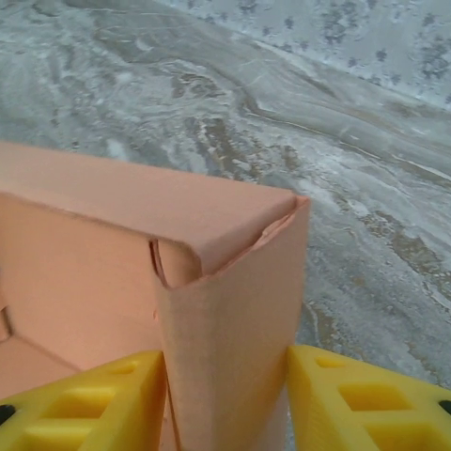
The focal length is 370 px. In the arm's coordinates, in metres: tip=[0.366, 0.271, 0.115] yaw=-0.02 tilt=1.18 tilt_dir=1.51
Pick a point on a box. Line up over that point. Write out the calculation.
Box: pixel (108, 201)
Spot straight below the gripper: (225, 364)
Error right in the image ≈ -0.028 m
Error up in the image ≈ 0.020 m
Image right, in the arm's axes = (cos(yaw), sin(yaw)) = (cos(-0.02), sin(-0.02)) = (1.000, -0.020)
Image up, in the arm's axes = (-sin(yaw), cos(yaw)) = (0.020, 1.000)
Move = error right · image right + error up · image up = -0.028 · (1.000, -0.020) + 0.020 · (0.020, 1.000) = (-0.028, 0.021) m
Target = tip + move = (0.366, 0.271) + (-0.028, 0.021) = (0.338, 0.292) m
Length of the move = √((-0.028)² + 0.021²) = 0.035 m
Lined up before the move (within 0.02 m)? 0.035 ≥ 0.02, so no
